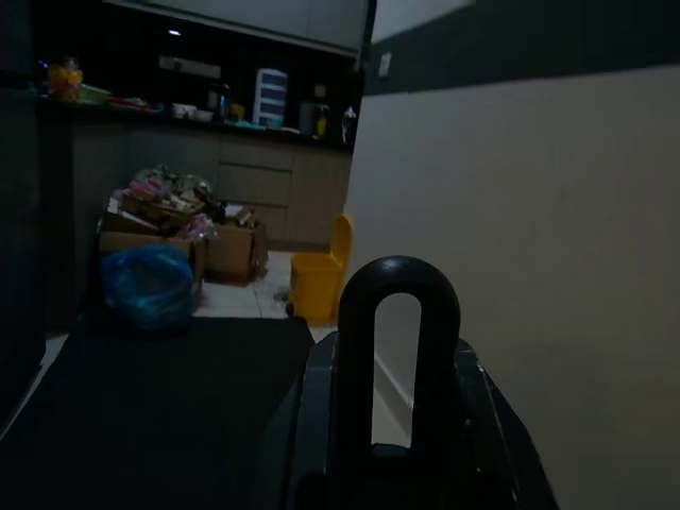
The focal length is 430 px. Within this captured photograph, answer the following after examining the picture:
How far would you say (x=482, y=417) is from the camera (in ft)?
0.245

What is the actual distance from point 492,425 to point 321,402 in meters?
0.030

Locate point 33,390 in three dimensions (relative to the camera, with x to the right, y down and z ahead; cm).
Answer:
(-84.4, 37.9, 115.9)

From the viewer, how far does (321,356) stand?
85mm

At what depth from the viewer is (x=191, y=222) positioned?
1747mm

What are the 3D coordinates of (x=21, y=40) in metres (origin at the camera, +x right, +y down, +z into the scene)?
(-0.763, -0.504, 1.015)

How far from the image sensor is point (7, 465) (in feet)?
3.056

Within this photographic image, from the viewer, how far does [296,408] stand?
0.076m

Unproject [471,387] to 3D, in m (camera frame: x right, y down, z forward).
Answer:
(0.024, 0.025, 0.080)

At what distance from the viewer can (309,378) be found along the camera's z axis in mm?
80

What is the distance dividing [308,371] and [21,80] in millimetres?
1286

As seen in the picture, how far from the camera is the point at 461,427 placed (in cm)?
7.5

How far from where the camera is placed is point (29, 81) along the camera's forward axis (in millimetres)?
1060

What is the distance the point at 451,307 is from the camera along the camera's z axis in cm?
8.5
